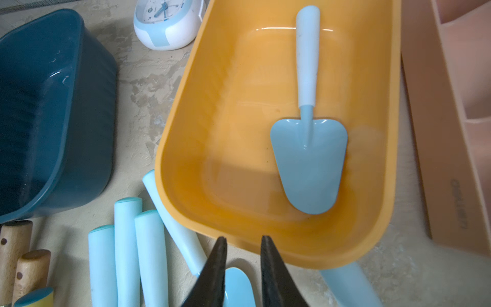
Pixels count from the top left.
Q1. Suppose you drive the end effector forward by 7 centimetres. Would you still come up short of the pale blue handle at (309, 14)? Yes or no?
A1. Yes.

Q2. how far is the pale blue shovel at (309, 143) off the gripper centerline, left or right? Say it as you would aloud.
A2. Right seven centimetres.

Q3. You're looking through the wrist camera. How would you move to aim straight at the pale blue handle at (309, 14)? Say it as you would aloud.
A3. Right seven centimetres, then up thirteen centimetres.

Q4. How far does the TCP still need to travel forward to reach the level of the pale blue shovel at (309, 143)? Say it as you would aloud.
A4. Ten centimetres.

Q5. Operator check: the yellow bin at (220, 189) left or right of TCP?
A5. Left.

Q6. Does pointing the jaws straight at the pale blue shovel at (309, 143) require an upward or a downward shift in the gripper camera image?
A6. Up.

